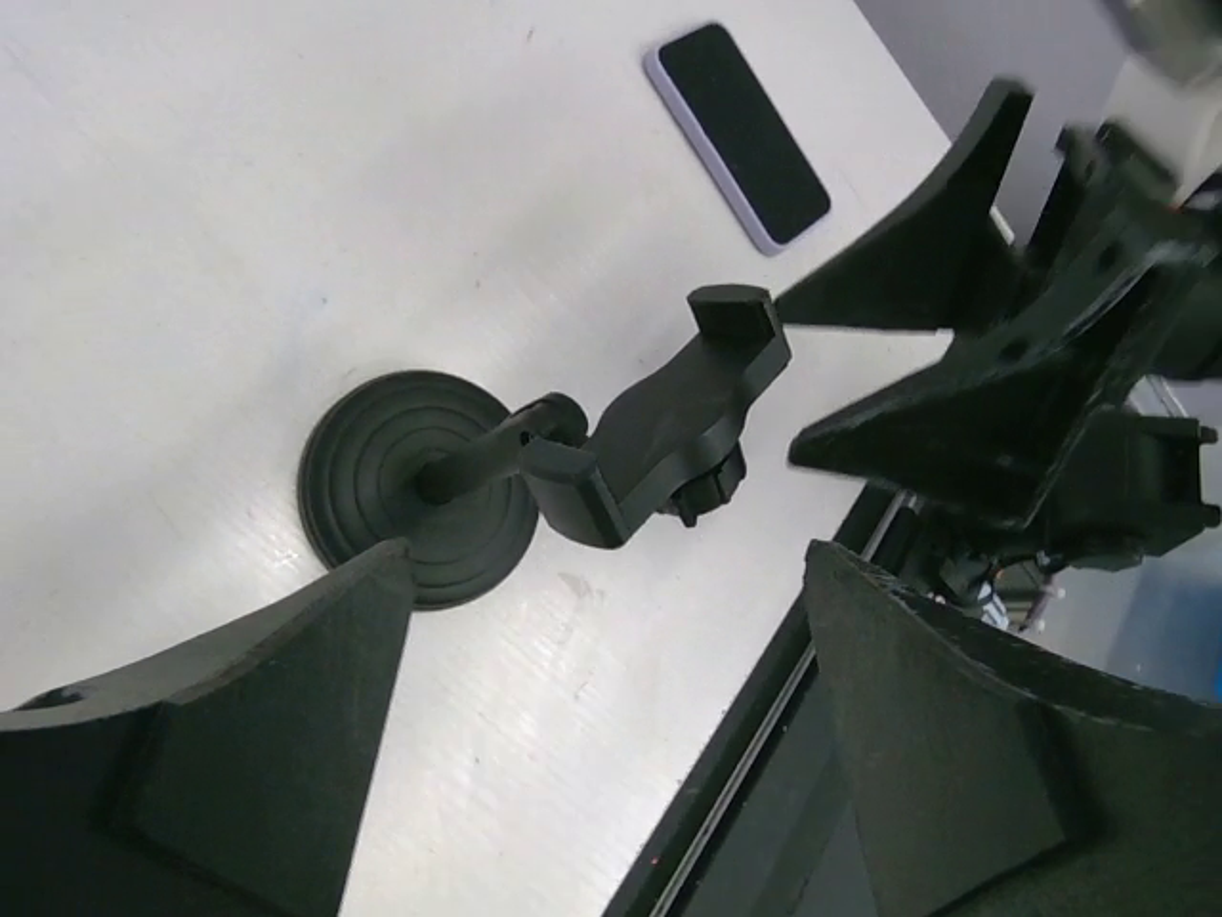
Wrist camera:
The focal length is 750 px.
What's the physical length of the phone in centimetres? 14.4
